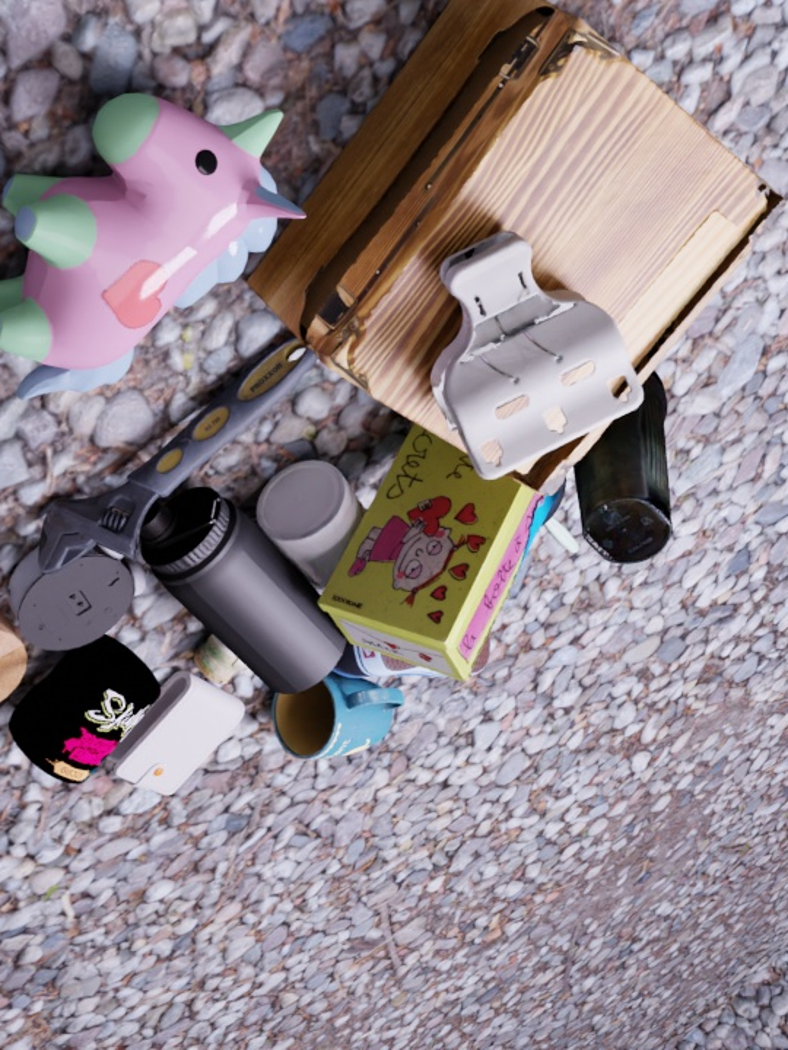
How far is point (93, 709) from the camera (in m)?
1.052
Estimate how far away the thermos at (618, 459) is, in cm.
115.4
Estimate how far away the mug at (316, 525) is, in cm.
112.6
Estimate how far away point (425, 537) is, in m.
1.048
